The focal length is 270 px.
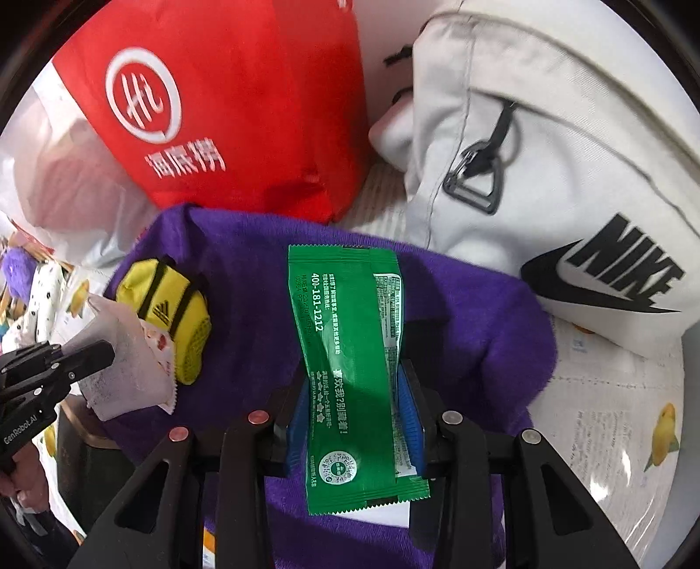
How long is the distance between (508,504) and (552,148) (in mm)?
148

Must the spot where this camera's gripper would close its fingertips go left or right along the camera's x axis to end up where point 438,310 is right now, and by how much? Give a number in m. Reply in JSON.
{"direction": "right", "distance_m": 0.051}

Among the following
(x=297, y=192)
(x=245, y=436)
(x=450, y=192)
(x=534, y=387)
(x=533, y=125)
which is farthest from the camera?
(x=297, y=192)

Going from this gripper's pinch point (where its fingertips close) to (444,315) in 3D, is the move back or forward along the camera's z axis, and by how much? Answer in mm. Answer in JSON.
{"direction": "forward", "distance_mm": 33}

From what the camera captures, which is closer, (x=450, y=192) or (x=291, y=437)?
(x=291, y=437)

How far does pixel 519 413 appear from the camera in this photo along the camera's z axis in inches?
4.30

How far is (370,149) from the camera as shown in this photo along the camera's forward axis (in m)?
0.230

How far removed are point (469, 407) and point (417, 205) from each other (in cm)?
12.7

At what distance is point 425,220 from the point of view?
0.161 m

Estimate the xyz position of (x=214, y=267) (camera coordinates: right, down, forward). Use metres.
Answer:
(-0.118, -0.025, 0.202)

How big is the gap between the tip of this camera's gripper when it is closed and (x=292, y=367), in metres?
0.058

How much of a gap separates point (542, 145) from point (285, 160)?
0.144 meters

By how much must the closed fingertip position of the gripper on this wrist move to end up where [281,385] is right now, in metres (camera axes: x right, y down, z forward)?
(-0.049, 0.020, 0.034)

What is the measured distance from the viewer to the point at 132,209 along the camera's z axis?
22.4cm

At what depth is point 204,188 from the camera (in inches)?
7.15

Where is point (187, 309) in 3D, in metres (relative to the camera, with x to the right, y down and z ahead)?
(-0.121, 0.008, 0.167)

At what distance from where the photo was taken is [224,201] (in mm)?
191

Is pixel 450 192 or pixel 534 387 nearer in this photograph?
pixel 534 387

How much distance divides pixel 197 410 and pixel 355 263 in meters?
0.155

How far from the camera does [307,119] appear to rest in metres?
0.122

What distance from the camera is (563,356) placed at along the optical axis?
151 mm

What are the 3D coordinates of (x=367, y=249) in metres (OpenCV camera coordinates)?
(0.006, -0.024, 0.134)

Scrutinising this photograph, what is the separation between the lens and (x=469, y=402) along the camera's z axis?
0.451 ft

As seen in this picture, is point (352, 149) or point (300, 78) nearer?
point (300, 78)

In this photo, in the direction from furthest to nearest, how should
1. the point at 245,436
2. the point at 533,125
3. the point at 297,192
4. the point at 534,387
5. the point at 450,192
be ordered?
the point at 297,192
the point at 450,192
the point at 534,387
the point at 533,125
the point at 245,436

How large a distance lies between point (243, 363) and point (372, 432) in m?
0.112

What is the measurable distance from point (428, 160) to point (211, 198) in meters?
0.172
